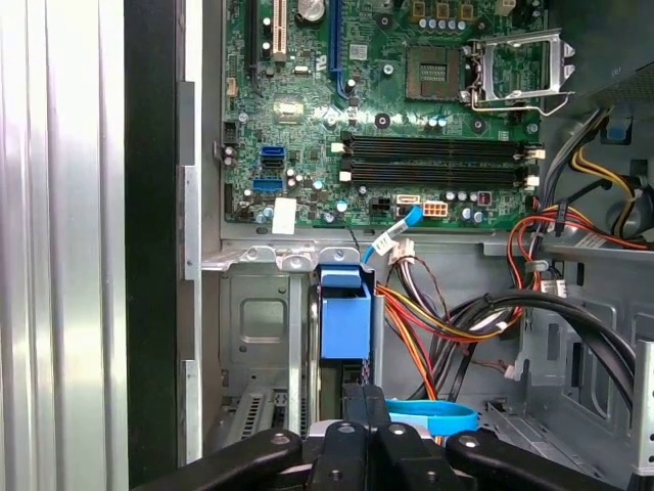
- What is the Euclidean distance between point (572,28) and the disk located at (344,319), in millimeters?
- approx. 283 millimeters
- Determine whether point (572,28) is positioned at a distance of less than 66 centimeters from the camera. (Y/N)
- Y
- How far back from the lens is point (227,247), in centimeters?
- approx. 32.2 centimeters
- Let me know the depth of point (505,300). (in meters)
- approx. 0.275 meters
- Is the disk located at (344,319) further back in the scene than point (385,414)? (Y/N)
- Y
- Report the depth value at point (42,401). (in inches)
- approx. 6.1 inches
